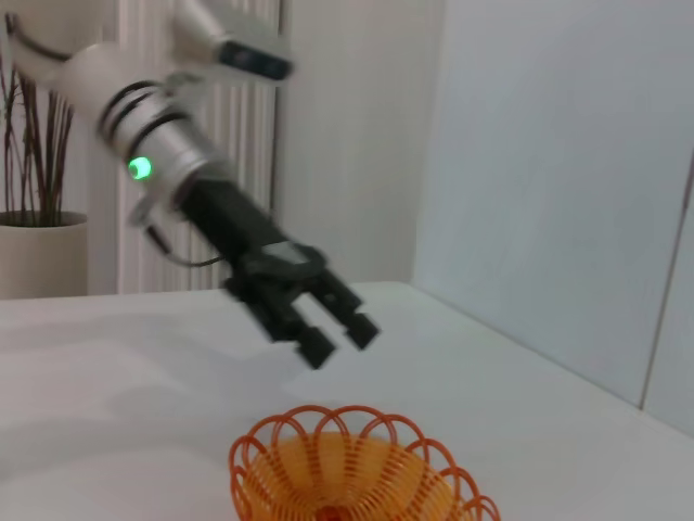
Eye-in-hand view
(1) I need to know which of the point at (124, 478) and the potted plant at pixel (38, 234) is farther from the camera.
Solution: potted plant at pixel (38, 234)
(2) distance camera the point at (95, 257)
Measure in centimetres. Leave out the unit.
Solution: 203.8
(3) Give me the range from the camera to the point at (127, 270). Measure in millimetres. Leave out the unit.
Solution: 1966
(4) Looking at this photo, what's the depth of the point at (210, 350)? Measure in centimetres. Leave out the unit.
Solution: 61.0
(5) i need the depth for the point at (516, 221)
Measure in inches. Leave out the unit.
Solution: 27.6
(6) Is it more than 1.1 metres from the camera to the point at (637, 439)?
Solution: no
